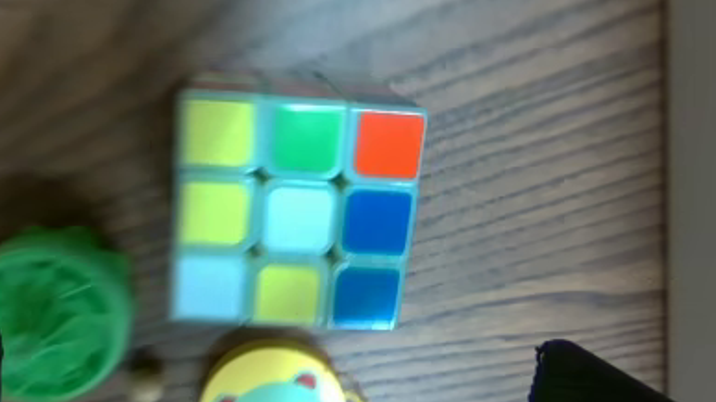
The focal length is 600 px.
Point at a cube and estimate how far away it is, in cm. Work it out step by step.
Position in the image: (298, 141)
Opposite edges: (176, 194), (416, 204)
Span in pixels = sqrt((416 - 176)^2 + (204 - 194)^2) = 240 px
Actual span: about 5.5 cm
Depth = focal length * actual span / span in pixels = 600 * 5.5 / 240 = 13.8 cm
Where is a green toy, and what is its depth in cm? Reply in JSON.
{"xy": [43, 291], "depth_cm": 17.5}
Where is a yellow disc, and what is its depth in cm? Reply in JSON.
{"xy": [274, 397], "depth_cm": 20.3}
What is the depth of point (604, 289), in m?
0.212
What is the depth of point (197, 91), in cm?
13.4
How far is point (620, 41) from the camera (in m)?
0.192
